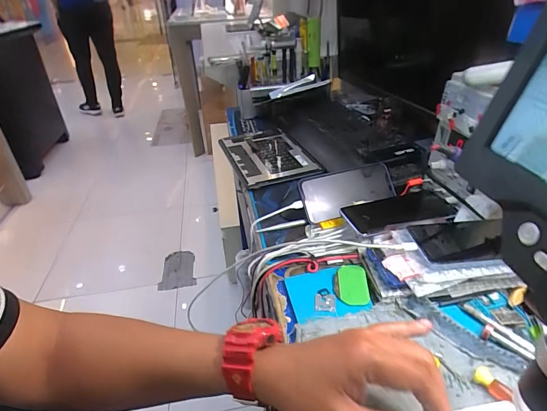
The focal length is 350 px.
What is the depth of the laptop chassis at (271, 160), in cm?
78.7
